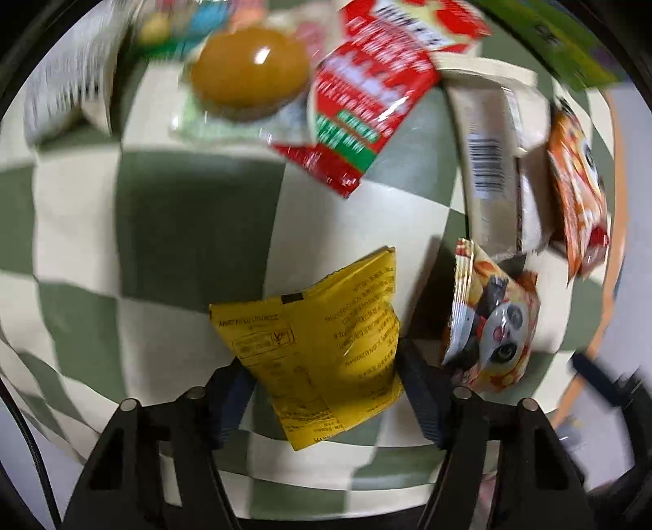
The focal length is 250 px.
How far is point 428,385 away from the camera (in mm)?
72

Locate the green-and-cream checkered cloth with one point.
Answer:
[171,212]

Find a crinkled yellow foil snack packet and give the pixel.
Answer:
[318, 351]

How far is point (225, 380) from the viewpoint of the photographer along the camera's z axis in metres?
0.076

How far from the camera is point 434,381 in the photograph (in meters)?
0.074

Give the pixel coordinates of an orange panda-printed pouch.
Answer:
(493, 326)
